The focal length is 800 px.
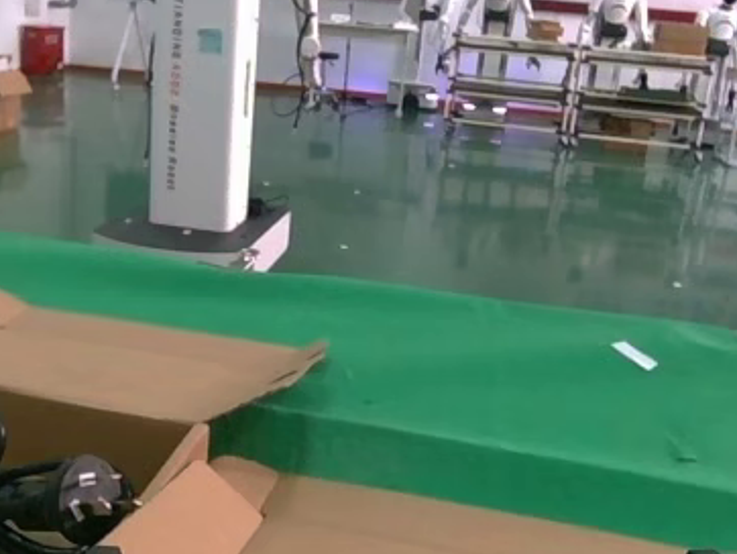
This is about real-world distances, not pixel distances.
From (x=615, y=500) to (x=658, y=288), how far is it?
2.927 m

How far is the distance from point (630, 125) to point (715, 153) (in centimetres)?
63.6

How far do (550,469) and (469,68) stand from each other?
5746 mm

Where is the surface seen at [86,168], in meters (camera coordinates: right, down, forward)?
(-1.549, -0.599, 4.304)

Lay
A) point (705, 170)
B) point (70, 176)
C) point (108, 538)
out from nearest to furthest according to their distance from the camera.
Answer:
point (108, 538) → point (70, 176) → point (705, 170)

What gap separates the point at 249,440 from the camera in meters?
0.511

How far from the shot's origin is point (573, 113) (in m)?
5.731

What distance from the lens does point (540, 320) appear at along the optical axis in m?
0.750

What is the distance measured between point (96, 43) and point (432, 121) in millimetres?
3047

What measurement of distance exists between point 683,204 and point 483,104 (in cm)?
203.6

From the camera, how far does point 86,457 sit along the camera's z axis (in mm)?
385

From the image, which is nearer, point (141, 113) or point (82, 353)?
point (82, 353)

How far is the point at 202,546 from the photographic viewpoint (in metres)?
0.377

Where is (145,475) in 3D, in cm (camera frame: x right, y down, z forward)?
(-12.4, 11.0, 44.5)

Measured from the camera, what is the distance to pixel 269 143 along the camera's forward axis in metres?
5.107

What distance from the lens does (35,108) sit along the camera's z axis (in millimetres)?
5619

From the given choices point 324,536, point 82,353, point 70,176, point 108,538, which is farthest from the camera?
point 70,176

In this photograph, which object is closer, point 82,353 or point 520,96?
point 82,353

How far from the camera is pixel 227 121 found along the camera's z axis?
8.065 feet

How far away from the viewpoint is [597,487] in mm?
498

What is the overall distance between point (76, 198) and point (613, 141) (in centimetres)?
384.0

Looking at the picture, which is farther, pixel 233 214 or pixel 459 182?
pixel 459 182

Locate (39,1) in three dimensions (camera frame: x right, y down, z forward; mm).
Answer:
(-2788, -2339, 6537)
